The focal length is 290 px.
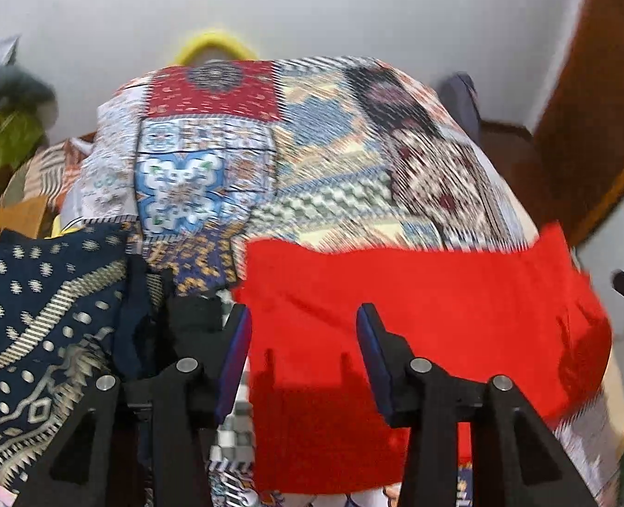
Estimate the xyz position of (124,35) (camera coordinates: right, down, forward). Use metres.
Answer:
(-0.784, -0.902, 0.728)

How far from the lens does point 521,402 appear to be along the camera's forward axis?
57 millimetres

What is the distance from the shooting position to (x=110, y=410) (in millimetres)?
53

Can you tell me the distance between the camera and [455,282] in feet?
0.922

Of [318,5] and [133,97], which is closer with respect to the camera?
[133,97]

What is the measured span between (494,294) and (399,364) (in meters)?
0.277

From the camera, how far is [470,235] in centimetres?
35.2

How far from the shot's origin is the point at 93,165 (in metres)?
0.315

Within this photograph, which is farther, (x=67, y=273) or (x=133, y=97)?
(x=133, y=97)

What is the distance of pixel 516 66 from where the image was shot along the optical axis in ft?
3.632

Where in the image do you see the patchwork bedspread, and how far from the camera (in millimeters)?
(286, 149), 438 millimeters

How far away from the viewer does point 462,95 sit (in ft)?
3.644

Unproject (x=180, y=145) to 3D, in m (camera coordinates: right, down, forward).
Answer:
(-0.193, -0.157, 0.365)

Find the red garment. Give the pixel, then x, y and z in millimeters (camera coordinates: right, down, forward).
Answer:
(420, 335), at (102, 78, 248)

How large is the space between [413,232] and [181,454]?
31.9 centimetres

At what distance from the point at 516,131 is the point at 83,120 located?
2.747 meters

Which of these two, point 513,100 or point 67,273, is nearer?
point 67,273

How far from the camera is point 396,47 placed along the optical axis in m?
1.044

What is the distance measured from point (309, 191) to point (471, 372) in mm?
312
